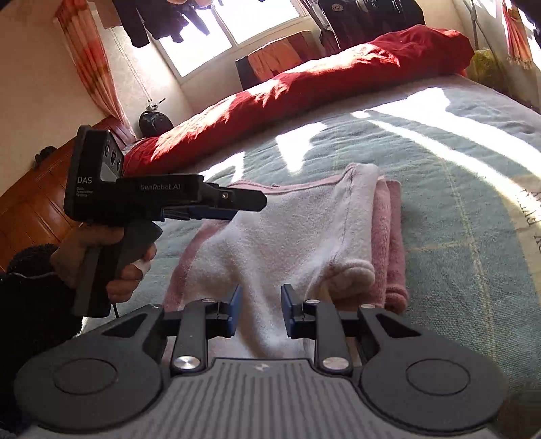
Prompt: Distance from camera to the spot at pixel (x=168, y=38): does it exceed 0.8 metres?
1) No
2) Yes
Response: 2

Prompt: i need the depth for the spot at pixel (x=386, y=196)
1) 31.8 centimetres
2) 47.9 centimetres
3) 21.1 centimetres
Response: 3

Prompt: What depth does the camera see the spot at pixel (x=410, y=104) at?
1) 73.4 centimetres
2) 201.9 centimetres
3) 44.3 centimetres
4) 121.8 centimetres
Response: 3

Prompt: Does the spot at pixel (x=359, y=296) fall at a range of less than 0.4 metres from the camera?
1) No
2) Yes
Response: 2

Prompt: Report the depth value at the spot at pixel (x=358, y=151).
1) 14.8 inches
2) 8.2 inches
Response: 1

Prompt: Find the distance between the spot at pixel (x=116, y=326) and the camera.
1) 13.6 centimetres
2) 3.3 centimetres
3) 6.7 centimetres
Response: 3

